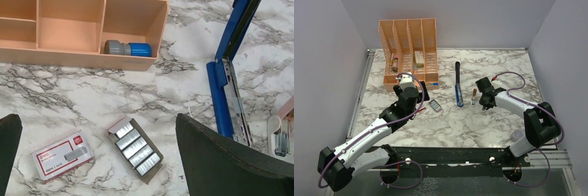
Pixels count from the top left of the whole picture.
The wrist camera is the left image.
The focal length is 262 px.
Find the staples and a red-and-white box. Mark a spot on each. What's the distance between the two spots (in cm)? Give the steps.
Staples: at (135, 148), depth ≈ 34.4 cm
Red-and-white box: at (62, 154), depth ≈ 31.6 cm
Offset in the image plane ≈ 9.2 cm
Depth offset = 34.4 - 31.6 = 2.8 cm
Straight-line distance = sqrt(offset in the image plane^2 + depth offset^2) = sqrt(9.2^2 + 2.8^2) = 9.6 cm
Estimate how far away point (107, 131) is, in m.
0.349
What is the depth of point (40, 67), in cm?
36.4
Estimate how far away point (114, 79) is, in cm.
38.1
